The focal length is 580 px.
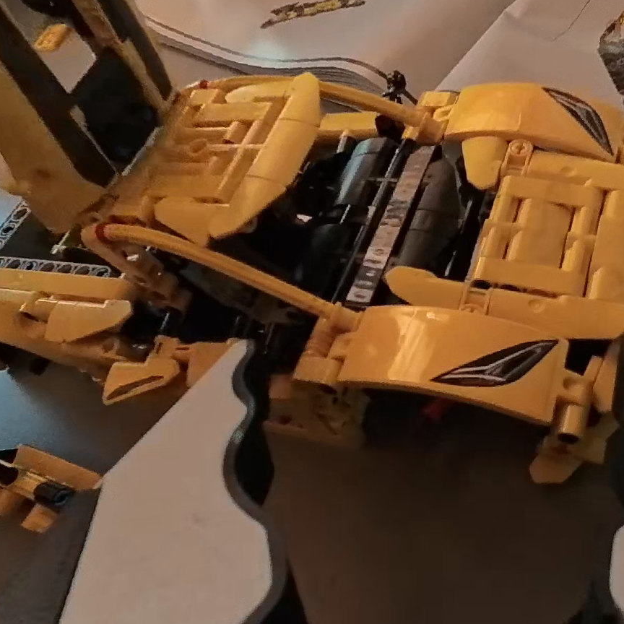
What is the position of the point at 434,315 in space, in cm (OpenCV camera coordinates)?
(3.2, 0.2, 14.6)

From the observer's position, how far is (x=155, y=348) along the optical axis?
0.190 metres

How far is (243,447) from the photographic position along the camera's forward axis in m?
0.100

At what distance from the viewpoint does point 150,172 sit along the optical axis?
19.6 cm

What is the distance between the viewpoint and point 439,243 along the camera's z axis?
0.173 metres

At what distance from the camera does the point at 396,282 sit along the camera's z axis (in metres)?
0.162

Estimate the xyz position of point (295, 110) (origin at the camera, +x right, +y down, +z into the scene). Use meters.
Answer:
(-0.001, -0.057, 0.188)

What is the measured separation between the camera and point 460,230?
0.580ft

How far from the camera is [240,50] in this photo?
14.49 inches

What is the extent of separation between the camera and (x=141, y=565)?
79 millimetres

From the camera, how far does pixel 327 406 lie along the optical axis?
0.171 m
